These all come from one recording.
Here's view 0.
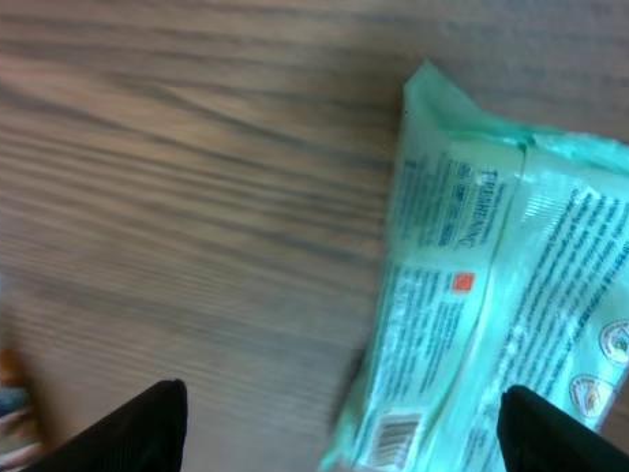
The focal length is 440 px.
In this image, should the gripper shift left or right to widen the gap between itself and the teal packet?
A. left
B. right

A. left

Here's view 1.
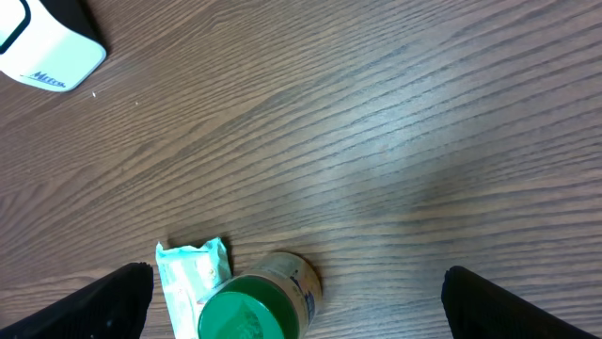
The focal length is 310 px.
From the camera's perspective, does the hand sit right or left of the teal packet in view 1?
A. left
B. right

B. right

